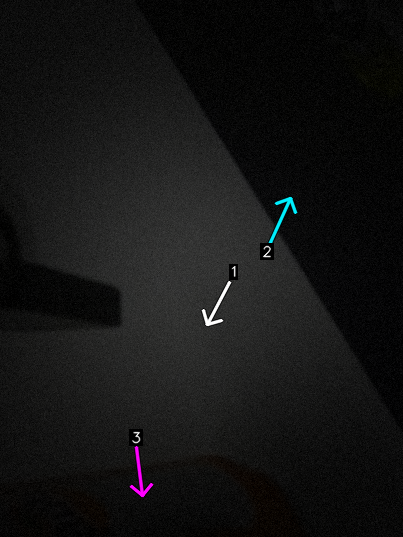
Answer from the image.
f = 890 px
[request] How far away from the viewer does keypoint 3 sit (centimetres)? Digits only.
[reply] 17.0
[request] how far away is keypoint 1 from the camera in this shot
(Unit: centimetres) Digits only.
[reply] 21.5
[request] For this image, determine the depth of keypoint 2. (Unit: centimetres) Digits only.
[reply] 20.6
